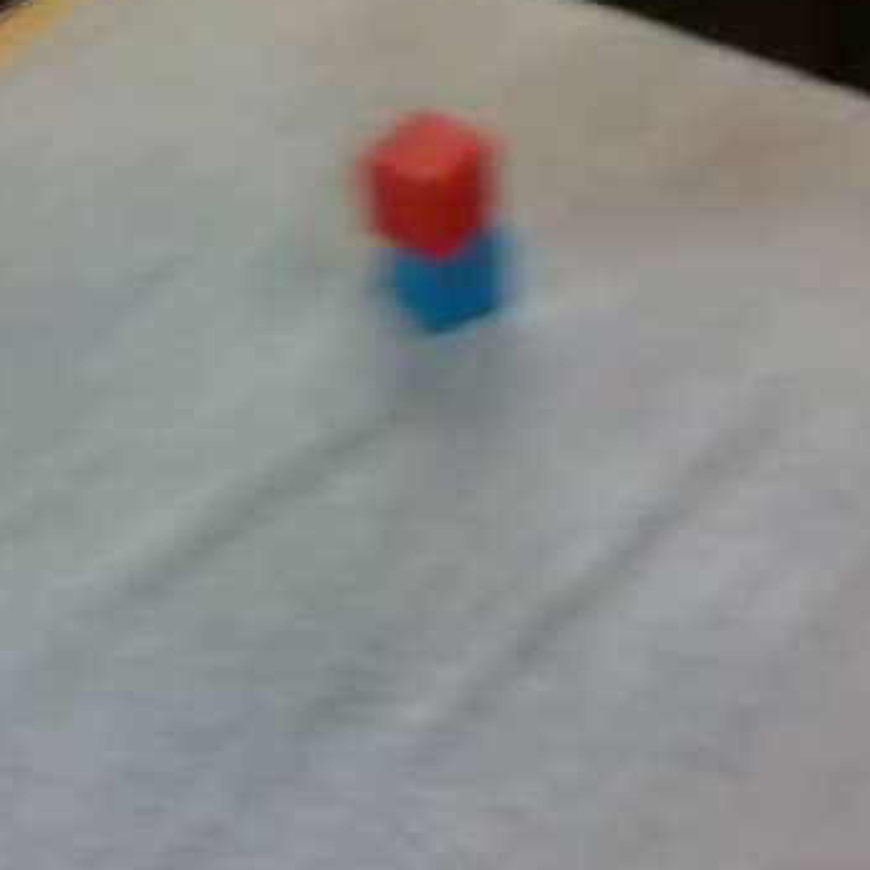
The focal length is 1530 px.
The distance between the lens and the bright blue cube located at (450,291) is 60 cm.
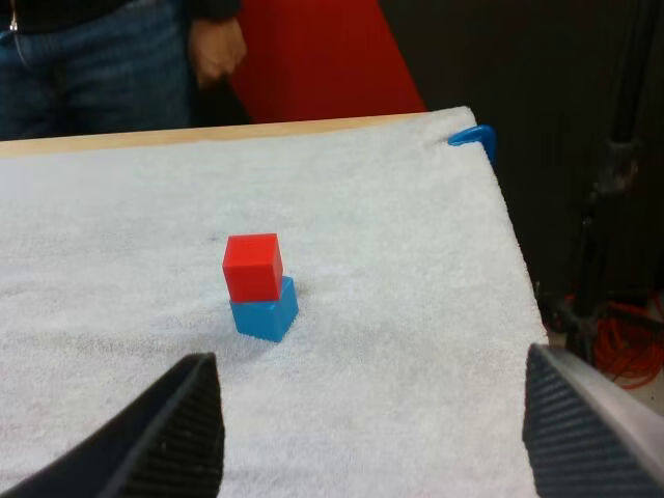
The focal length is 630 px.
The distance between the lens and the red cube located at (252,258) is 49 cm.
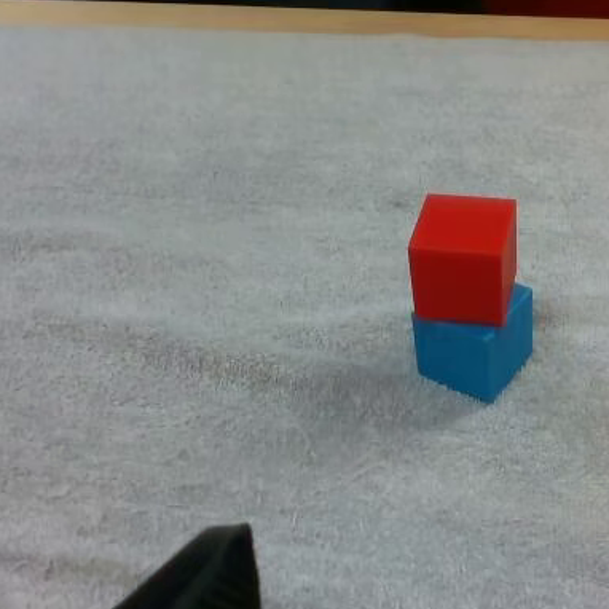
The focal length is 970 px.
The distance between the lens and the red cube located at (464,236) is 40 cm.
